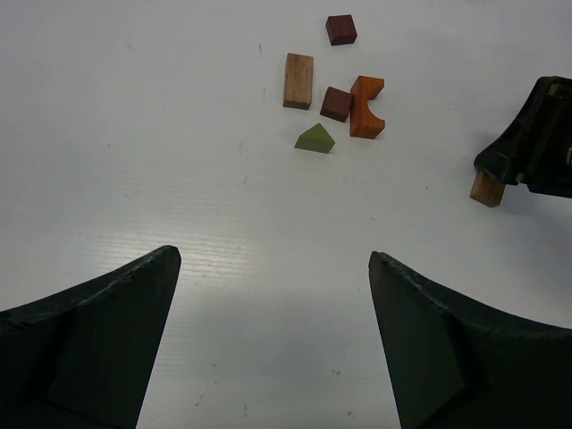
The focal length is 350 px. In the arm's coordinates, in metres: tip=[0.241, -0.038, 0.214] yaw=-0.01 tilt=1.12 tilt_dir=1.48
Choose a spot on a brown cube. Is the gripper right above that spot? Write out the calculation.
Brown cube: at (336, 105)
Going straight down, the gripper lands at: (245, 282)
Gap right in the picture ≈ 0.091 m
Gap up in the picture ≈ 0.191 m
Picture right, in the arm's axes = (cos(yaw), sin(yaw)) = (cos(-0.01), sin(-0.01)) = (1.000, -0.010)
Picture up, in the arm's axes = (-sin(yaw), cos(yaw)) = (0.010, 1.000)
Move = gap right * picture right + gap up * picture up = 0.091 * (1.000, -0.010) + 0.191 * (0.010, 1.000) = (0.093, 0.190) m
Target = tip + move = (0.241, -0.038) + (0.093, 0.190) = (0.334, 0.152) m
Distance to move = sqrt(0.093^2 + 0.190^2) = 0.212 m
Lined up (within 0.02 m)? 0.212 >= 0.02, so no
